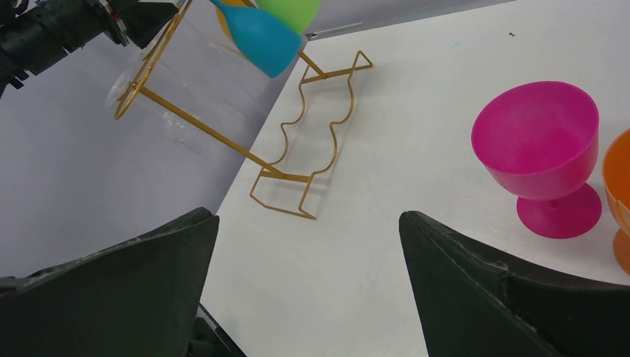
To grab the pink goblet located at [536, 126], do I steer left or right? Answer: right
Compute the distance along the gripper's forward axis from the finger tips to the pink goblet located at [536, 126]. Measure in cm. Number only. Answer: 14
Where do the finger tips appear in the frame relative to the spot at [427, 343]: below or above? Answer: above
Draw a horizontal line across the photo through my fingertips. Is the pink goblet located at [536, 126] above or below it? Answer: above
